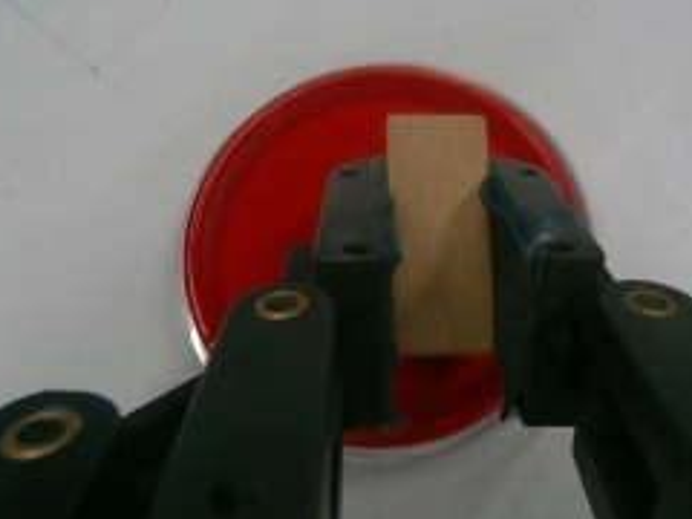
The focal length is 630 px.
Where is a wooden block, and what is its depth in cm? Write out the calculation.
Pixel: (436, 142)
Edges: (437, 115), (442, 352)
Apparent size = √((442 − 437)² + (352 − 115)²) = 237 px
Physical size ≈ 3.9 cm
Distance from the camera = focal length × physical size / apparent size = 630 × 3.9 / 237 = 10.4 cm
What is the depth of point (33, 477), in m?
0.055
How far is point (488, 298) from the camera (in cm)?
10.2
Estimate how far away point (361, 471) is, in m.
0.122
